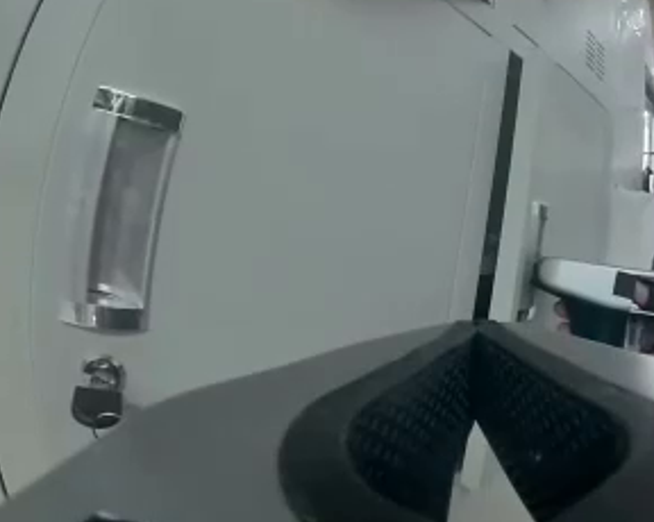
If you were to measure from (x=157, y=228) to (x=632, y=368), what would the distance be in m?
0.191

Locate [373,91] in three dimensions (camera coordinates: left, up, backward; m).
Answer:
(-0.024, 0.106, -0.202)

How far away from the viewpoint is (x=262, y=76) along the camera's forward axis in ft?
0.571

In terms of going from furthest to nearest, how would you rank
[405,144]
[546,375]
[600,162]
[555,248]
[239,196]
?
[600,162] > [555,248] > [405,144] > [239,196] > [546,375]

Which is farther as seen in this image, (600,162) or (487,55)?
(600,162)

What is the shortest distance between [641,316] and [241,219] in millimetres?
281

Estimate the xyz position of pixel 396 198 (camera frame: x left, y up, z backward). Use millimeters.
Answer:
(-45, 41, -226)

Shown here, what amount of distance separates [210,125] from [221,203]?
0.038 metres

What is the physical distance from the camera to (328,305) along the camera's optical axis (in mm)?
222

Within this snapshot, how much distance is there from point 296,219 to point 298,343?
73 millimetres

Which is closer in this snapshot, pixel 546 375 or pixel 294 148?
pixel 546 375

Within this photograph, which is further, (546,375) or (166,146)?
(166,146)

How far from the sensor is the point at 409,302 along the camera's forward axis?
25.0 centimetres

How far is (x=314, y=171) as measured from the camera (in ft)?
0.652

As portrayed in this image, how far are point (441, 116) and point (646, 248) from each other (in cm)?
37.9

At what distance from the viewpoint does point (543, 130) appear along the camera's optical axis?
285 mm

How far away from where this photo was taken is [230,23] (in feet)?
0.525

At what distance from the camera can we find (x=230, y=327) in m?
0.200

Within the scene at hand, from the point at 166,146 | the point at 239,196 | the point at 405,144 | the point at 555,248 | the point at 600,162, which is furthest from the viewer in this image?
the point at 600,162

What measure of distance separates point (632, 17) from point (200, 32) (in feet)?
3.396

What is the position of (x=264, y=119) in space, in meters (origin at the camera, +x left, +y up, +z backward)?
(0.037, 0.072, -0.181)

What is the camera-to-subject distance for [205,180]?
0.177 meters

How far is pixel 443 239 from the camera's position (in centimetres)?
25.2
